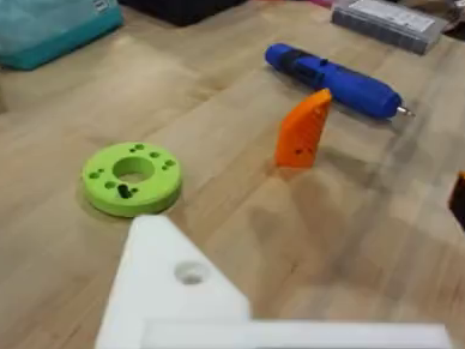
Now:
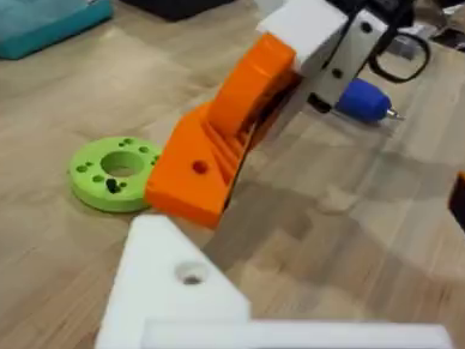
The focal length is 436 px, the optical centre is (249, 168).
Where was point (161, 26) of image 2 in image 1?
[170, 32]
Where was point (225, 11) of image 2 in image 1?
[234, 14]
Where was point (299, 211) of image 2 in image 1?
[309, 212]
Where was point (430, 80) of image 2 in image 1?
[443, 76]
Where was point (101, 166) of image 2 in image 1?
[113, 172]
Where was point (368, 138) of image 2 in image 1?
[379, 137]
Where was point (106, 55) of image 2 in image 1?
[116, 63]
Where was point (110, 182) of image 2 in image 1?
[122, 188]
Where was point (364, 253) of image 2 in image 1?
[376, 252]
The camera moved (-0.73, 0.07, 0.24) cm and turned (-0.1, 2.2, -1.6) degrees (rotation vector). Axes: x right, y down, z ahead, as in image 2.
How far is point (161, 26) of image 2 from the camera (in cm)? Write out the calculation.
In image 1: (170, 32)
Lens distortion: small
With the camera's turn undone = (170, 32) rotated by (0.1, -2.2, 1.6) degrees = (156, 28)
Disparity in x = 156 - 161 = -5 px, too small to triangulate
Depth by eye ~ 69.1 cm
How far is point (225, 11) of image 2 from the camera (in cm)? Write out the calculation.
In image 1: (234, 14)
Lens distortion: small
With the camera's turn undone = (234, 14) rotated by (0.1, -2.2, 1.6) degrees = (222, 12)
Disparity in x = 222 - 225 = -3 px, too small to triangulate
Depth by eye ~ 79.4 cm
